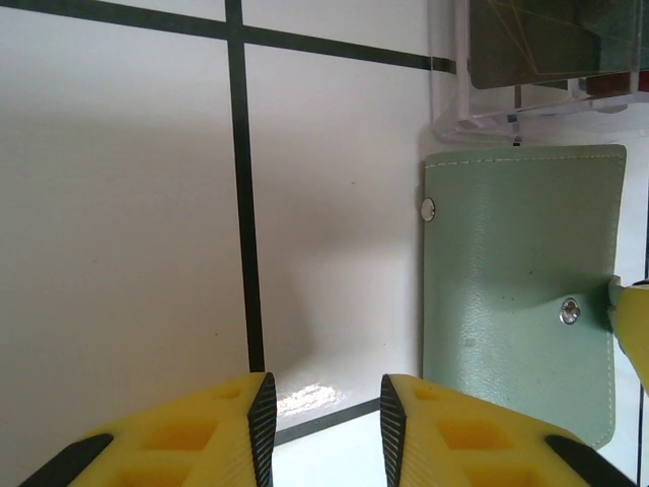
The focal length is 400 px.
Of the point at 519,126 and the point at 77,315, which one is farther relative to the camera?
the point at 519,126

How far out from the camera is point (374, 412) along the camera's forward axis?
0.12 m

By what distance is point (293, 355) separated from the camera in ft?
0.34

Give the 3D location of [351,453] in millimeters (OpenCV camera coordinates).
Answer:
(8, 60, 115)

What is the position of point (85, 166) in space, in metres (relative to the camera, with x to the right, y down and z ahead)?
(-0.047, -0.016, 0.078)

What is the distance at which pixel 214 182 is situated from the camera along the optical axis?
9.1 centimetres

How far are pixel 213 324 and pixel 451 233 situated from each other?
0.07 metres

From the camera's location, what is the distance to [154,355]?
0.09m

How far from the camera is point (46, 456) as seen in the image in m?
0.08

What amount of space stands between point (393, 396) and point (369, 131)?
68 mm

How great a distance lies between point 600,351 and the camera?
132 mm

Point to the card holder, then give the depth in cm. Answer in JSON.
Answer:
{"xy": [517, 294], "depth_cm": 11.0}

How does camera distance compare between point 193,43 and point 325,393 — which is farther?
point 325,393

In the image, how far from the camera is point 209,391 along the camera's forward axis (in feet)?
0.26

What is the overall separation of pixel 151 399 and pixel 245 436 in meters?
0.03

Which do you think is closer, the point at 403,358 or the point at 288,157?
the point at 288,157

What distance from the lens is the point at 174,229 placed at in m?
0.09

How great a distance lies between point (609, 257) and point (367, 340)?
0.08 m
